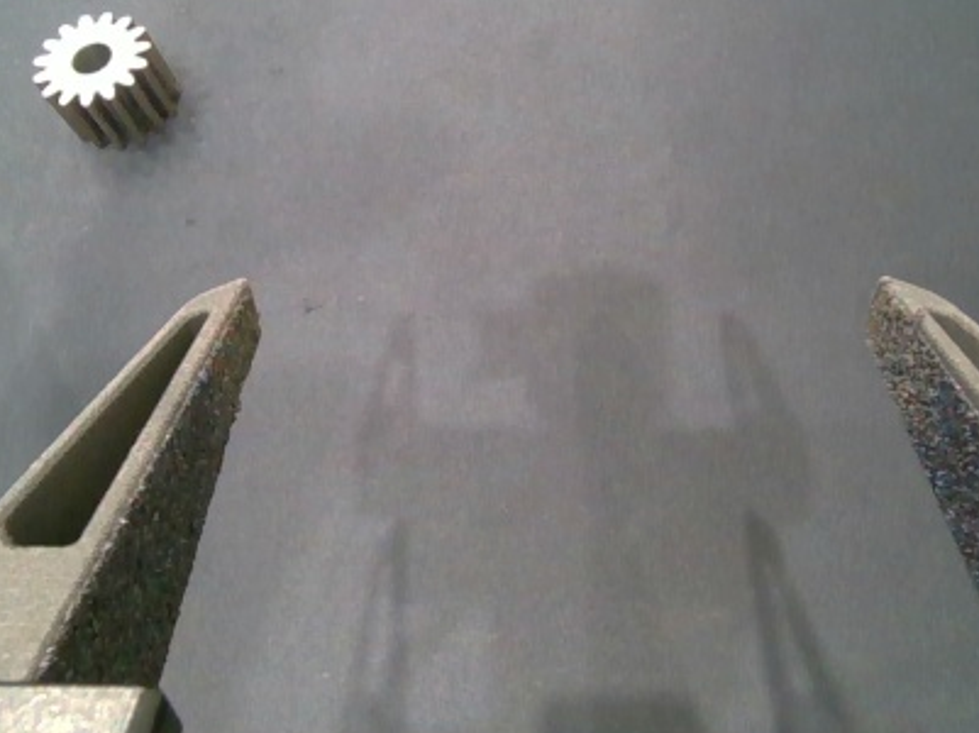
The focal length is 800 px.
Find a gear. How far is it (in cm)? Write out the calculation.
Position in the image: (106, 81)
Opposite edges: (70, 25), (142, 138)
Apparent size = sqrt((142 - 70)^2 + (138 - 25)^2) = 134 px
Actual size ≈ 4.6 cm
Depth = focal length * actual size / apparent size = 800 * 4.6 / 134 = 27.5 cm
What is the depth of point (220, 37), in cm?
31.2
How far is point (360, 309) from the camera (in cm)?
25.9
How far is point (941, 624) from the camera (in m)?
0.210
